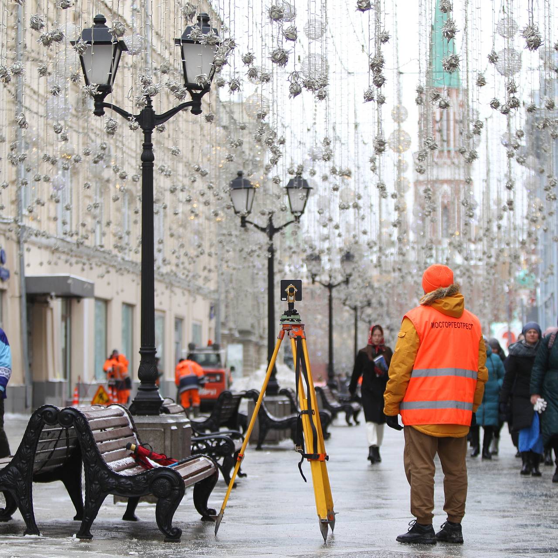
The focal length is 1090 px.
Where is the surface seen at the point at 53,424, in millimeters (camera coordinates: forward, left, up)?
(7789, 1614, -1045)

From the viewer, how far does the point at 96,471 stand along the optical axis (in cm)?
777

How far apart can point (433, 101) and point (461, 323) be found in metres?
2.89

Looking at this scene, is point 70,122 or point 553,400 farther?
point 70,122

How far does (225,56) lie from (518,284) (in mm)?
29042

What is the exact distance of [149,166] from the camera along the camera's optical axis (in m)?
10.6

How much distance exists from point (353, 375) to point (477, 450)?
291 centimetres

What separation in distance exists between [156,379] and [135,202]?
9895mm

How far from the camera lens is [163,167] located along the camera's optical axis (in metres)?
13.9

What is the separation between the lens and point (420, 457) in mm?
7590

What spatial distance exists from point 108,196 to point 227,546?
21984 millimetres

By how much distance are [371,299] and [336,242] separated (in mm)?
12300

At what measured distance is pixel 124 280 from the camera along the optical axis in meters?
38.1

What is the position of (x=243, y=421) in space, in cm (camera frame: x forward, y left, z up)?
(1817, 59, -238)

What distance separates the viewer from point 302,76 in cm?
980

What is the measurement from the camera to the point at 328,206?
1942cm

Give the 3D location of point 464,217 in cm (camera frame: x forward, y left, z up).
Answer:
(1925, -329, 109)

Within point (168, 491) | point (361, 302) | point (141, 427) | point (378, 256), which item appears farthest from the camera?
point (361, 302)

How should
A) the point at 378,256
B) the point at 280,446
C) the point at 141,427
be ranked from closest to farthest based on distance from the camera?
the point at 141,427 → the point at 280,446 → the point at 378,256

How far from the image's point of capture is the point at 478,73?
30.3 ft

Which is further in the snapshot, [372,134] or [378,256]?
[378,256]

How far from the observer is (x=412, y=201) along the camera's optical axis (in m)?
25.9

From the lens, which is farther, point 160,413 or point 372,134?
point 372,134
